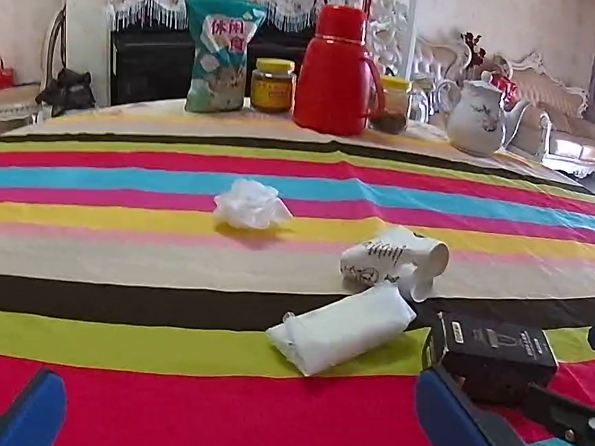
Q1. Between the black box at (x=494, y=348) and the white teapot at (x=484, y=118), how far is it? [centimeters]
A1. about 63.6 centimeters

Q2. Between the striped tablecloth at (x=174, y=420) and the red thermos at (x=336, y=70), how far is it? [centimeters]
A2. about 63.8 centimeters

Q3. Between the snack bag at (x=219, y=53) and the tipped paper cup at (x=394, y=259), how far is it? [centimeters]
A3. about 57.2 centimeters

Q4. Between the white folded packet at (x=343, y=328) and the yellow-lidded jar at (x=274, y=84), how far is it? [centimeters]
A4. about 62.9 centimeters

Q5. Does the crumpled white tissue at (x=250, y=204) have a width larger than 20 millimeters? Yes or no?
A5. yes

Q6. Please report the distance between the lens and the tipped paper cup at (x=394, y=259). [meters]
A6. about 0.299 meters

